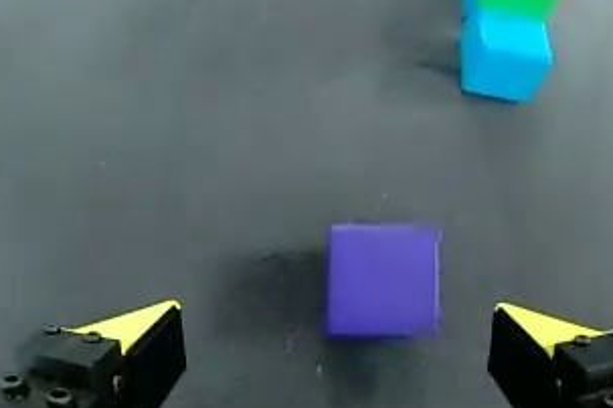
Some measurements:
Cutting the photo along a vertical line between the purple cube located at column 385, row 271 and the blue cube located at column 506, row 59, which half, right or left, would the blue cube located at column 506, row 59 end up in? right
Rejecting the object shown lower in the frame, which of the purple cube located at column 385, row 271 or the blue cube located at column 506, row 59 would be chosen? the blue cube
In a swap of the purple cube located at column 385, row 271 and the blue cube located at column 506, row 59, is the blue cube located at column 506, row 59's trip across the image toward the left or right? left
